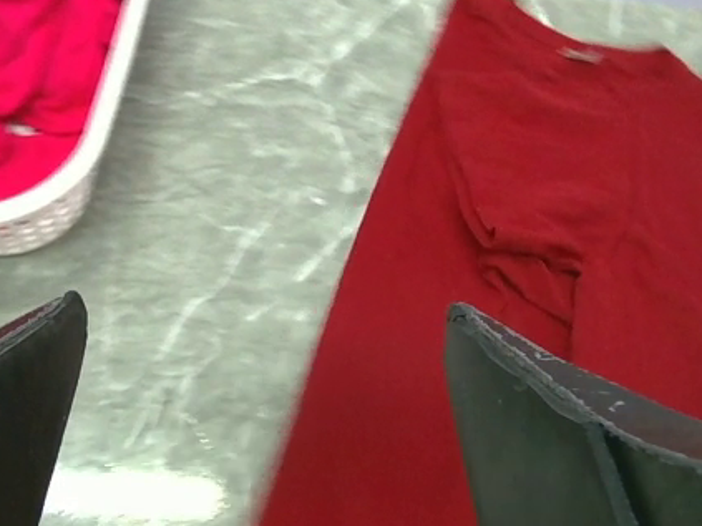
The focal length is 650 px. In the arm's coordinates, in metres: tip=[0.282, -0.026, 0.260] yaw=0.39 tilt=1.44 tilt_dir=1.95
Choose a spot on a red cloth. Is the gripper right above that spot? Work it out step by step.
Red cloth: pixel (546, 196)
Spot straight below the gripper: (214, 503)
Gap right in the picture ≈ 0.234 m
Gap up in the picture ≈ 0.226 m
Picture right, in the arm's axes = (cos(yaw), sin(yaw)) = (cos(0.39), sin(0.39)) = (0.925, 0.380)
Picture up, in the arm's axes = (-sin(yaw), cos(yaw)) = (-0.380, 0.925)
Move = gap right * picture right + gap up * picture up = 0.234 * (0.925, 0.380) + 0.226 * (-0.380, 0.925) = (0.131, 0.298) m
New position = tip + move = (0.282, -0.026) + (0.131, 0.298) = (0.413, 0.272) m
Length of the move = sqrt(0.131^2 + 0.298^2) = 0.326 m
Lined up (within 0.02 m)? 0.326 >= 0.02, so no
